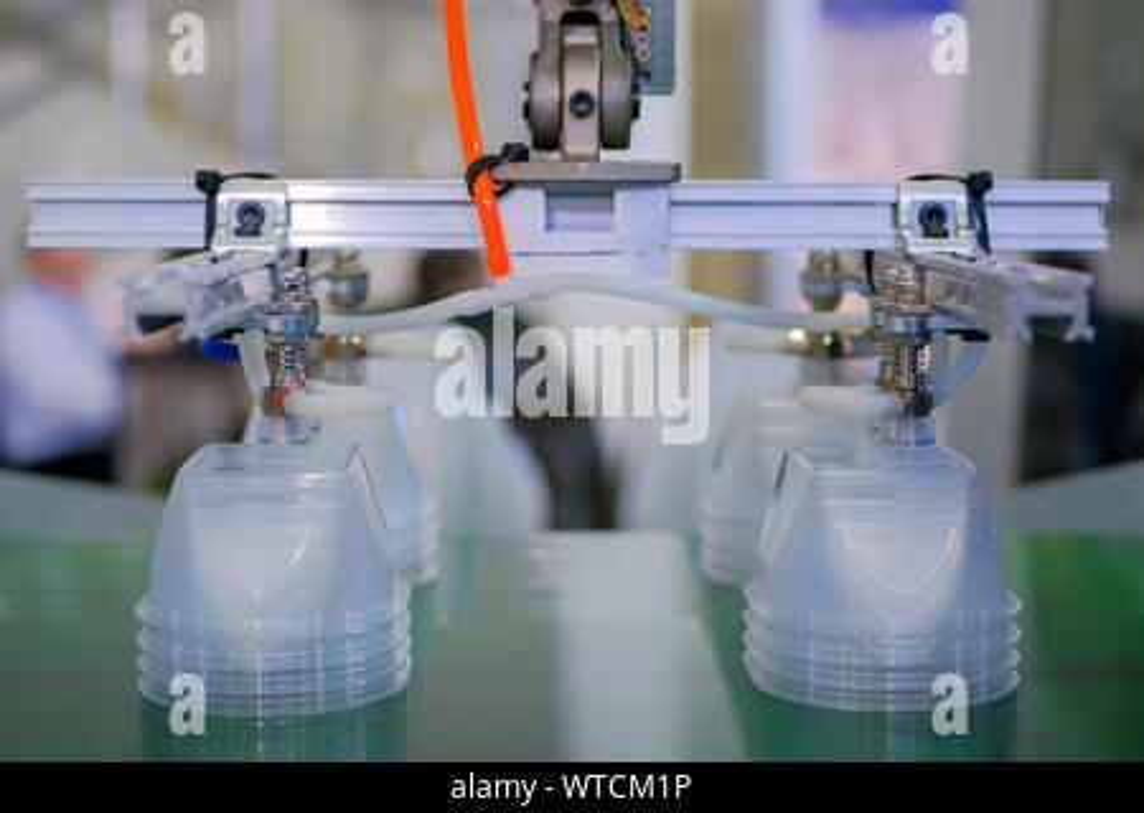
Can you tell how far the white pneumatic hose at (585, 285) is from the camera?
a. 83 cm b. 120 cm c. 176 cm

a

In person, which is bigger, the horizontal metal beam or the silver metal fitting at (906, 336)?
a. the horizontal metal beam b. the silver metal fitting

a

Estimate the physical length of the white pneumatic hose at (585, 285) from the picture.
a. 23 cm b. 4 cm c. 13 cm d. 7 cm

a

